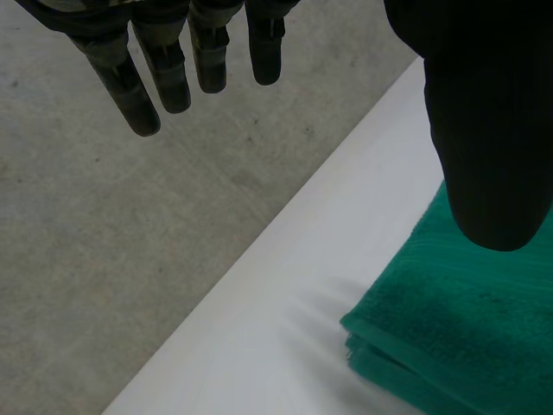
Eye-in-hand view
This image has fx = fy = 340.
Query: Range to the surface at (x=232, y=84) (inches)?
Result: That's 27.1 in.
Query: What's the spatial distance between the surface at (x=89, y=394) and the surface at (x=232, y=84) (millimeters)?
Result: 641 mm
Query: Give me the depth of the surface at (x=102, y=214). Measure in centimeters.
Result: Somewhere near 60.6 cm.
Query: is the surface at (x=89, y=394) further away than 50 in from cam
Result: no
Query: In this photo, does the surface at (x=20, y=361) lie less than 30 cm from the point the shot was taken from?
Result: no
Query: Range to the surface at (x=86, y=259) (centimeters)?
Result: About 59.8 cm from the camera.
